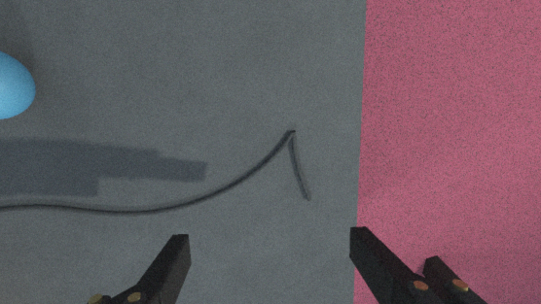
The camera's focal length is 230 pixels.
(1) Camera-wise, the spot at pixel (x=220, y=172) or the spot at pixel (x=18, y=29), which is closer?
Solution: The spot at pixel (x=18, y=29).
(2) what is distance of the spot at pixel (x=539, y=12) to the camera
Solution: 949 millimeters.
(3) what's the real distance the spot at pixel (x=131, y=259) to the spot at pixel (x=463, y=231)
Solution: 1967 millimeters.
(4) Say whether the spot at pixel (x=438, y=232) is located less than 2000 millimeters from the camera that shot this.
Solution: Yes.
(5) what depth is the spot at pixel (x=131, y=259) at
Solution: 244 millimeters.
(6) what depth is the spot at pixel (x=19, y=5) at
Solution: 128 millimeters.
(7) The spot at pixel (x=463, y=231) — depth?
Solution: 1595 millimeters.
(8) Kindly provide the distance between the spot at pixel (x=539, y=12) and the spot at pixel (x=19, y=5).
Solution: 1500 millimeters.
